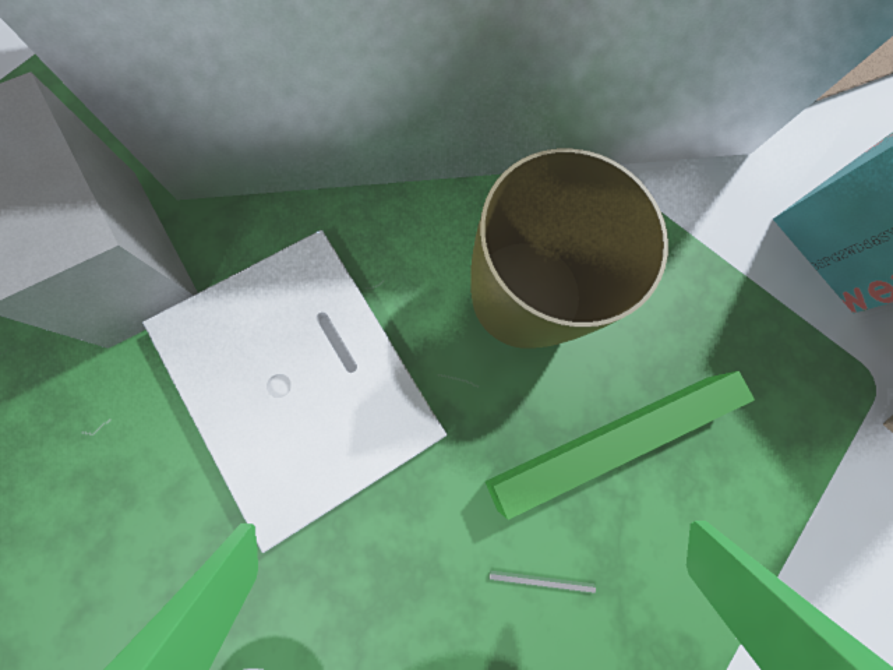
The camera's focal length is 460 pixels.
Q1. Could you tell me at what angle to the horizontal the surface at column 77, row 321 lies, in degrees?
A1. Approx. 90 degrees.

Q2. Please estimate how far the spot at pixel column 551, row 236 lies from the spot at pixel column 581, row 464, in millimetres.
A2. Approx. 84mm.

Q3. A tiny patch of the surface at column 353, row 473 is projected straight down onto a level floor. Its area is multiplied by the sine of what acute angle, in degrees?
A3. Approx. 90 degrees.

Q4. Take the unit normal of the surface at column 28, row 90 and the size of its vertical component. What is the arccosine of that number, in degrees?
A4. Approx. 1 degree.

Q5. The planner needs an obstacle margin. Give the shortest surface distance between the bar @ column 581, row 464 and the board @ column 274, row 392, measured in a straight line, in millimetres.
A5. Approx. 22mm.

